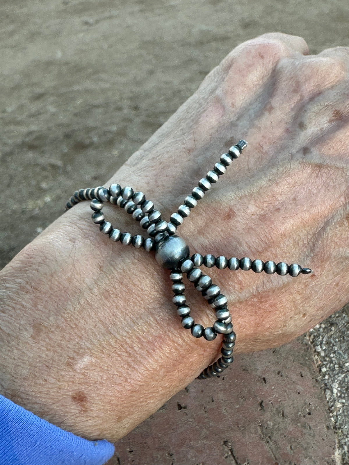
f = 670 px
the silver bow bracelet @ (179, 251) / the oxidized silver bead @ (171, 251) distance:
2mm
